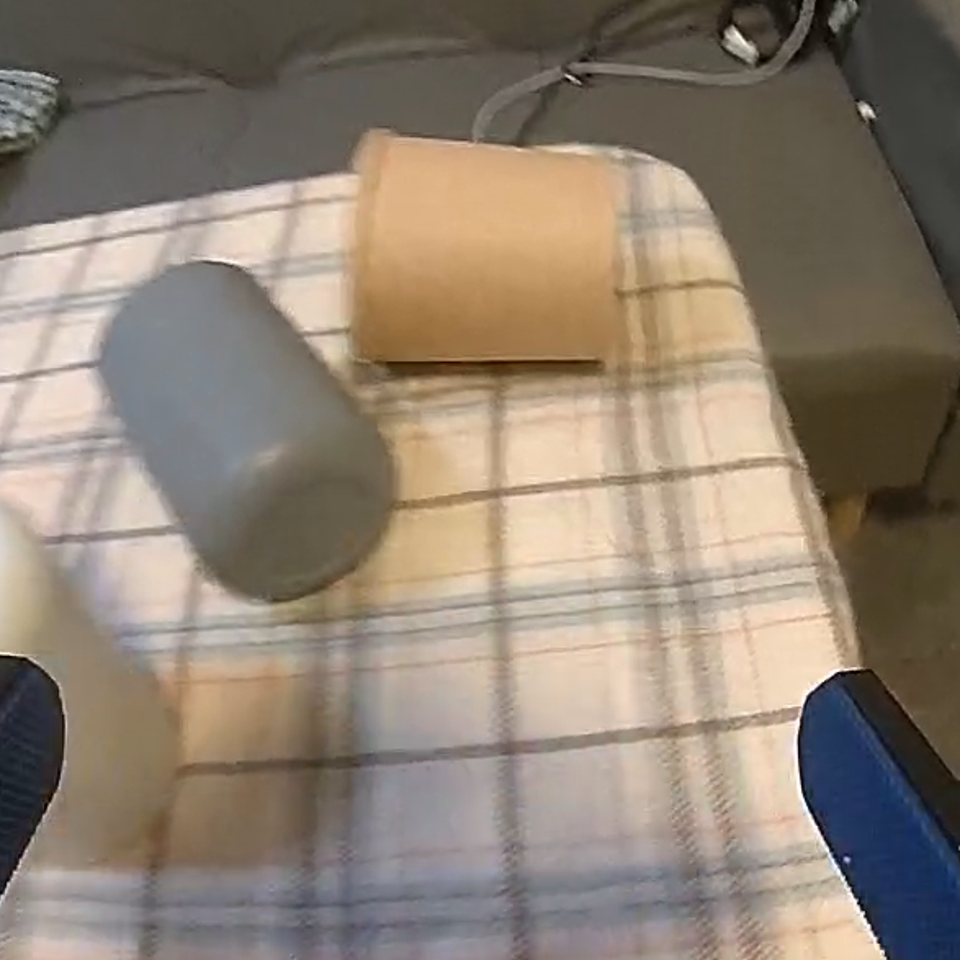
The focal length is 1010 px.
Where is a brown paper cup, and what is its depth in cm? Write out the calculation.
Pixel: (484, 251)
Opposite edges: (352, 247), (617, 247)
Apparent span = 617 - 352 = 265 px
Actual span ≈ 8.7 cm
Depth = focal length × actual span / apparent span = 1010 × 8.7 / 265 = 33.2 cm
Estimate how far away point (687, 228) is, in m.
0.42
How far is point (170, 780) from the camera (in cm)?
27.4
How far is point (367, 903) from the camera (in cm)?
24.4
